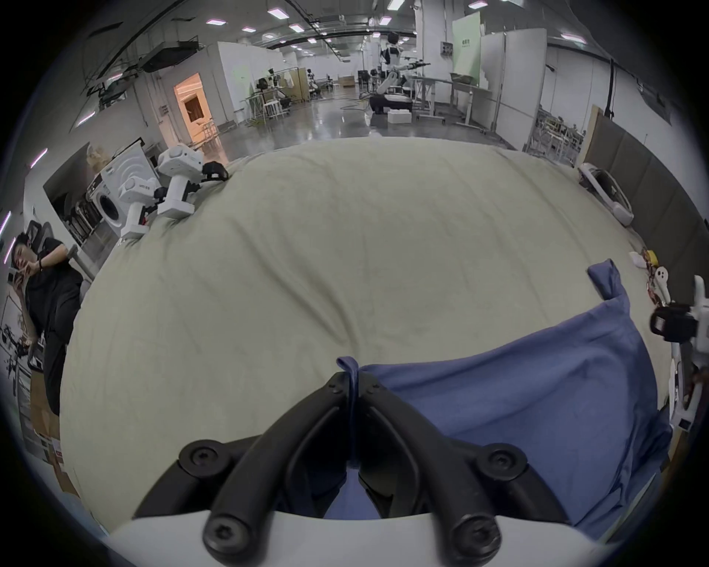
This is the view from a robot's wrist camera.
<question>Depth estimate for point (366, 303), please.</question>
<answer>Roughly 8.4 inches.</answer>
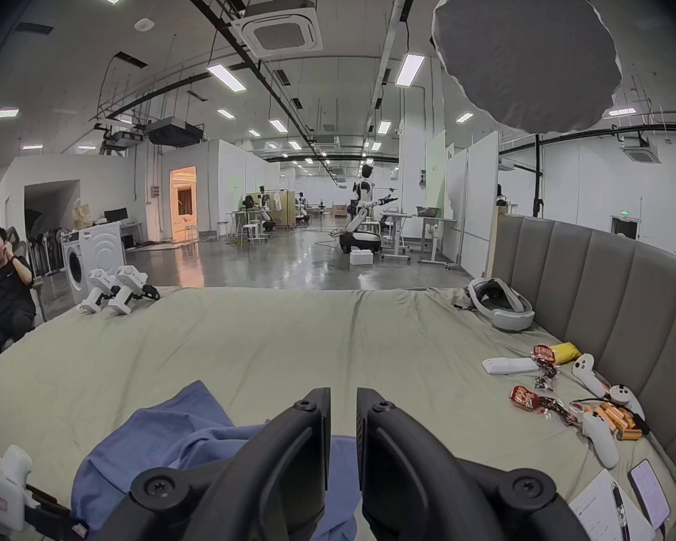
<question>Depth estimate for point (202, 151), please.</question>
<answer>Roughly 238.7 inches.</answer>
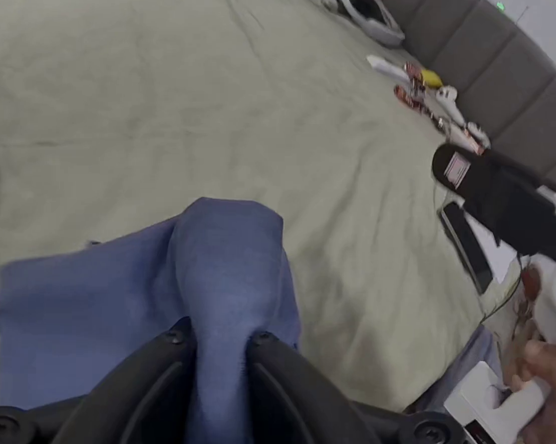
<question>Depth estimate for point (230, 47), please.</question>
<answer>Roughly 16.2 inches.</answer>
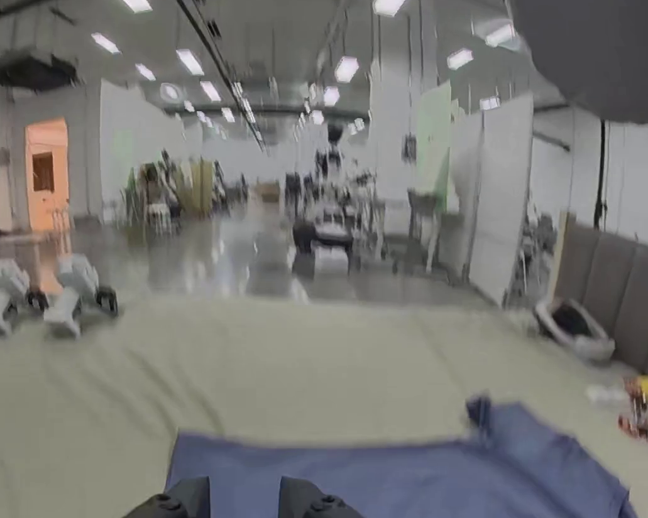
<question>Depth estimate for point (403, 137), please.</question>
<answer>Roughly 234.2 inches.</answer>
